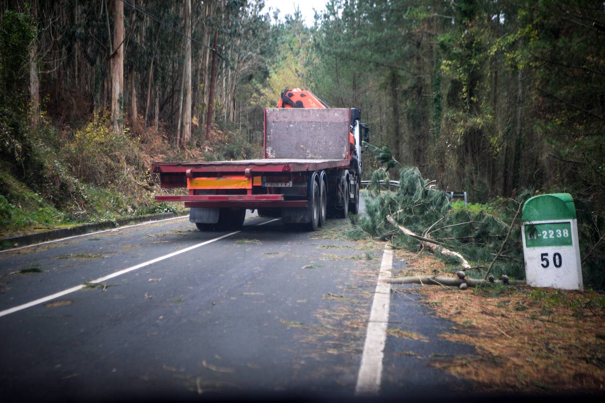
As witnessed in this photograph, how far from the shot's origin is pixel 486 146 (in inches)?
795

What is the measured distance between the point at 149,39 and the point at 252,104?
3190 cm

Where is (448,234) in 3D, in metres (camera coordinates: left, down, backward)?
(-2.77, 0.62, -10.08)

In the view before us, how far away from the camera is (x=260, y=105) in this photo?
209 ft

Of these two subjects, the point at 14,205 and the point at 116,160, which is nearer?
the point at 14,205

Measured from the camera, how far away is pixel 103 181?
18.6m

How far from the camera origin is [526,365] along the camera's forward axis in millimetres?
4094

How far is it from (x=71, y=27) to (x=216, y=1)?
40.6 ft

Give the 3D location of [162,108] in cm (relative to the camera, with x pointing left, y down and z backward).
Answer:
(955, -635, -3625)

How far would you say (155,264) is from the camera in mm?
8258

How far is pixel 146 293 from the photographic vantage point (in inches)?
249

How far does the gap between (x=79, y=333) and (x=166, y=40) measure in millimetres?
30516

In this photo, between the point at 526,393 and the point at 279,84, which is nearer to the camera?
the point at 526,393

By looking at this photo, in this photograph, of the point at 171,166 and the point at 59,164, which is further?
the point at 59,164

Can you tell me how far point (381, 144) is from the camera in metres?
41.5

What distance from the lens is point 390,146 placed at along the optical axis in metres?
39.7

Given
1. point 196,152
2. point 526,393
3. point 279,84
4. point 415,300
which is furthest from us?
point 279,84

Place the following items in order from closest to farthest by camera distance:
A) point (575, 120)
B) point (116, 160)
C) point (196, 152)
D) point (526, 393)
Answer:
point (526, 393) → point (575, 120) → point (116, 160) → point (196, 152)

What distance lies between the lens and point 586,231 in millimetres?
7965

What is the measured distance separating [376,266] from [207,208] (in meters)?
5.46

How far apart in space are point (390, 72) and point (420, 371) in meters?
34.1

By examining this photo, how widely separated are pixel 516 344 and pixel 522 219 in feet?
8.45

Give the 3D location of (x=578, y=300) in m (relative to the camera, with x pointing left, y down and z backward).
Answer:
(-3.13, 1.12, -6.01)
